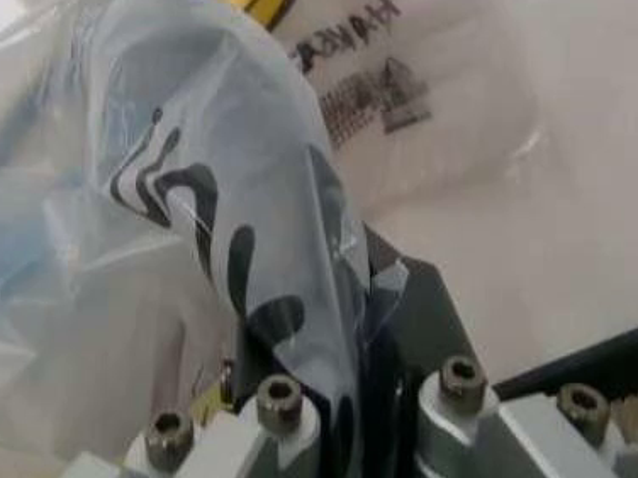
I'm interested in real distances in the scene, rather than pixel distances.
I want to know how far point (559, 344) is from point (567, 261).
roughly 2.6 inches

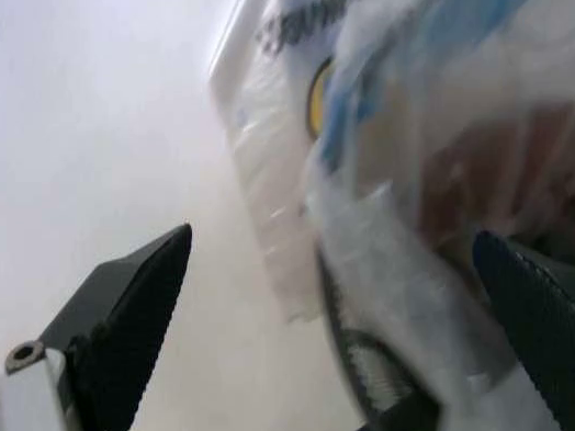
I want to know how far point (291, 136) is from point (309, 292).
roughly 6.1 inches

